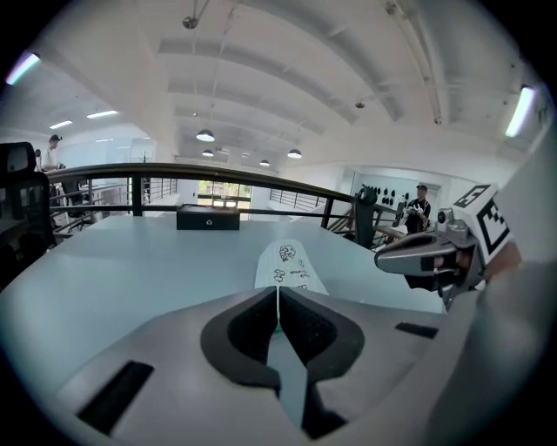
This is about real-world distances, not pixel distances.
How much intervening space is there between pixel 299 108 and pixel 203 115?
3.453 m

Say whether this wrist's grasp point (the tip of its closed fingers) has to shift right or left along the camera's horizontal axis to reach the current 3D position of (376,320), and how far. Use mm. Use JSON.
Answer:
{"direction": "right", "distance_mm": 39}

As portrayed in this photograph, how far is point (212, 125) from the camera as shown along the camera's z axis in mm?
4225

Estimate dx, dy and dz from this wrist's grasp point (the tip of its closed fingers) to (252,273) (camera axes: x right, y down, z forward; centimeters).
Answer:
(-7.0, 6.7, 19.6)

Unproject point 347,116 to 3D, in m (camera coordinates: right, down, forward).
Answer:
(2.285, -3.533, 3.318)

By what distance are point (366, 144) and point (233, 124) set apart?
4.914 metres

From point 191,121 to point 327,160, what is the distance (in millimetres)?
5629

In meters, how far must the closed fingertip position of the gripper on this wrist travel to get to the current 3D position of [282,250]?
0.166

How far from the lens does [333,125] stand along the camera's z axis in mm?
4014

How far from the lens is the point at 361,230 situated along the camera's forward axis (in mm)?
1105

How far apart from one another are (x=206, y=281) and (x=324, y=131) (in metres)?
6.123

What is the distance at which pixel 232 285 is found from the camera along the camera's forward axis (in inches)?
9.93

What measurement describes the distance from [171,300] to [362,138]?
5.514m

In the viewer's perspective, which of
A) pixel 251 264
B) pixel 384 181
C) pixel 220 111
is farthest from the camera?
pixel 384 181

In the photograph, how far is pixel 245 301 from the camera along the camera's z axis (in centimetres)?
7.6

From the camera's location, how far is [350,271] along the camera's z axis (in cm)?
37.3

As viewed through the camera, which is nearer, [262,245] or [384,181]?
[262,245]

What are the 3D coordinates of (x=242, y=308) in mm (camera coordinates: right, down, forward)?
(-20, 48, 66)

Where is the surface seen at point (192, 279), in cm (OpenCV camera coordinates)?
(-18.2, 11.9, 23.9)

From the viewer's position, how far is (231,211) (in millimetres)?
546

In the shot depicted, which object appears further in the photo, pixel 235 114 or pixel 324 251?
pixel 235 114

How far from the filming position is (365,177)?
4.938 metres

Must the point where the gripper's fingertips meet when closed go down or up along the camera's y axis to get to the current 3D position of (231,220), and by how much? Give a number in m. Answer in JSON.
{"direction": "up", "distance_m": 0.065}

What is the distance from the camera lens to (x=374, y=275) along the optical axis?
35.5 centimetres

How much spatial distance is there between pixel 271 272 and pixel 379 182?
249.10 inches

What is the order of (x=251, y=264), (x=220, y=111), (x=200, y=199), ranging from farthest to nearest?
(x=200, y=199), (x=220, y=111), (x=251, y=264)

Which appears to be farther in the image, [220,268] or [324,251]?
[324,251]
